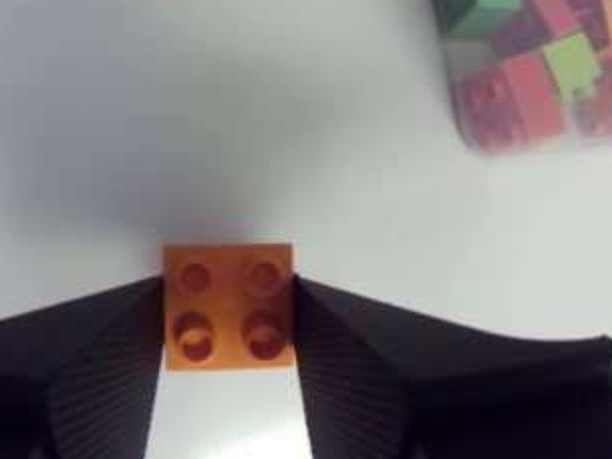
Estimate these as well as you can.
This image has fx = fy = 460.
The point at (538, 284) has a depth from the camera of 17.9 centimetres.
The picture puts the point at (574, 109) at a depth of 14.0 centimetres.
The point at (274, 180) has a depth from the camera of 15.2 centimetres.
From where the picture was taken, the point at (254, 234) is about 15.0 centimetres away.
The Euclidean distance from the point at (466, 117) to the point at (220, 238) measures 9.9 centimetres.
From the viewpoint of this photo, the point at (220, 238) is 14.7 centimetres away.
